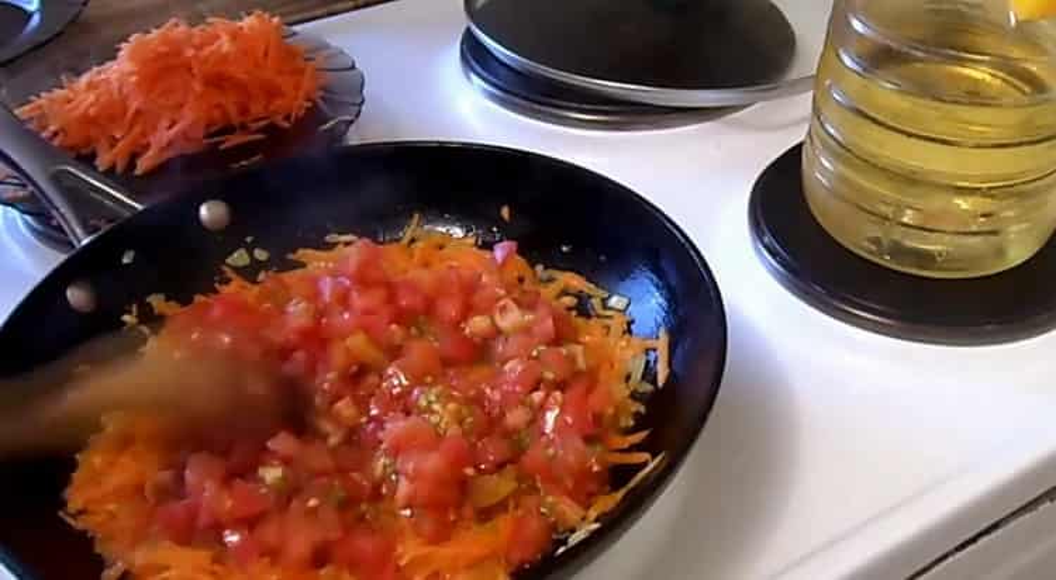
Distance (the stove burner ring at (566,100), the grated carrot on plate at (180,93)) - 228 mm
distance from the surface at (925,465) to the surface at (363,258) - 297 mm
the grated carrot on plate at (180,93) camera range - 1128 mm
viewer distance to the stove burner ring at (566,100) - 1207 mm
